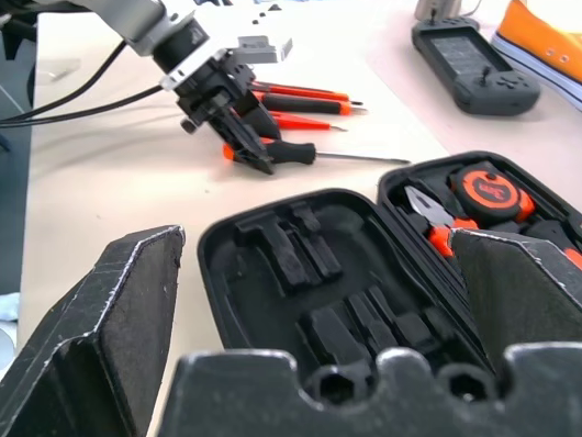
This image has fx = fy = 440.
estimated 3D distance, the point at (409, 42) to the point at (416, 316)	475 mm.
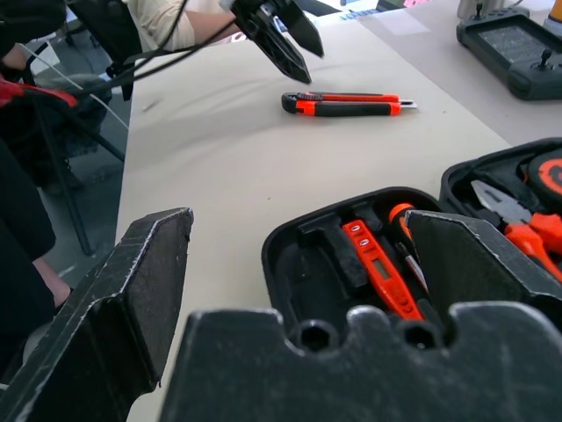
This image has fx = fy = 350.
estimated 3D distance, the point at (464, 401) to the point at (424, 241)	59 mm.
